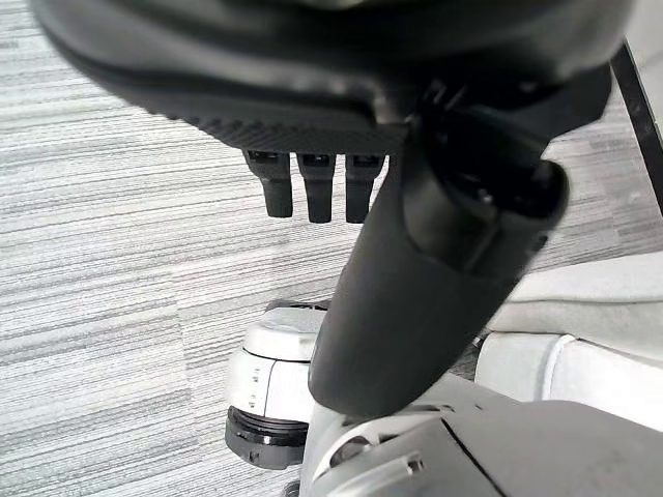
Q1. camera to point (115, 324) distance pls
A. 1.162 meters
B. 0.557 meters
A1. B. 0.557 meters

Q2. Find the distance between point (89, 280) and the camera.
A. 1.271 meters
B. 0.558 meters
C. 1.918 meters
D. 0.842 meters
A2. B. 0.558 meters

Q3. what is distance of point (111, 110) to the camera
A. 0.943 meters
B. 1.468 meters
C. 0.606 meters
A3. C. 0.606 meters

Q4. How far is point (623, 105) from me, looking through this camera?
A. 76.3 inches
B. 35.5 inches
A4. B. 35.5 inches

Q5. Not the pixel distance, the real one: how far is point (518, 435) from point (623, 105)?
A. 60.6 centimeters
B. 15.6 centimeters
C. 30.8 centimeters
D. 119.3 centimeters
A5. D. 119.3 centimeters

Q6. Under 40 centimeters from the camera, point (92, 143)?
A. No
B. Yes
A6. A. No

